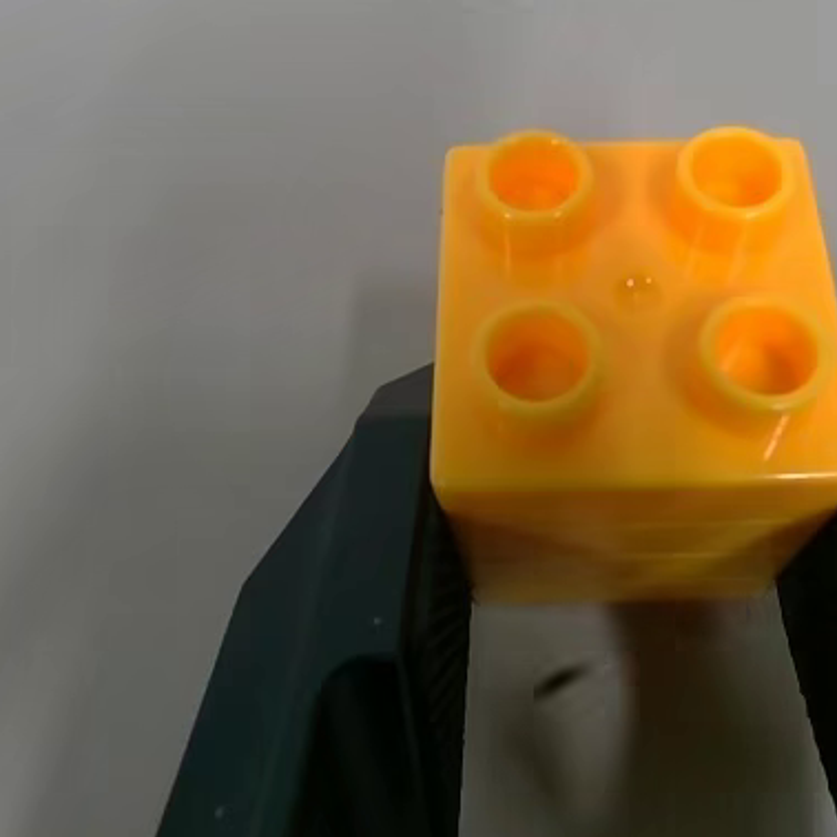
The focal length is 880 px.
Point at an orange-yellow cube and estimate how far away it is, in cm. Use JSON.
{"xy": [649, 432], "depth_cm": 6.7}
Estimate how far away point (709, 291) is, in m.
0.074
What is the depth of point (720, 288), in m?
0.074
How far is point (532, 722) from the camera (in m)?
0.087
